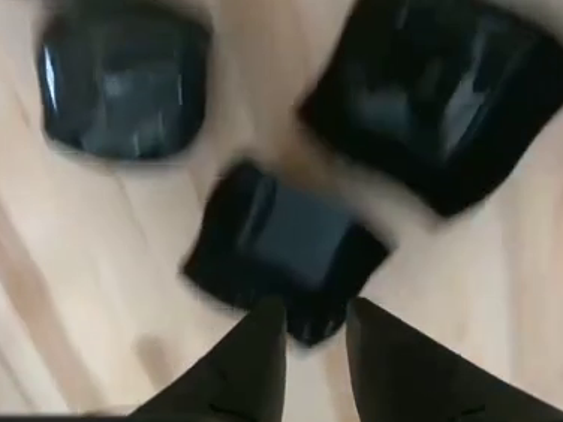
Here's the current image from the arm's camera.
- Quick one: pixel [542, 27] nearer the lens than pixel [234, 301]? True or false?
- True
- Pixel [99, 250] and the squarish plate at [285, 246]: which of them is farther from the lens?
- Pixel [99, 250]
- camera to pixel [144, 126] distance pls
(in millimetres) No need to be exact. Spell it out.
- Two hundred forty-five millimetres
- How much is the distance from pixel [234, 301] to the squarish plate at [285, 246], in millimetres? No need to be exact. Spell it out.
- Forty-five millimetres
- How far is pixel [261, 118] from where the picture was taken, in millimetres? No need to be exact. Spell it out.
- Two hundred fifty-five millimetres
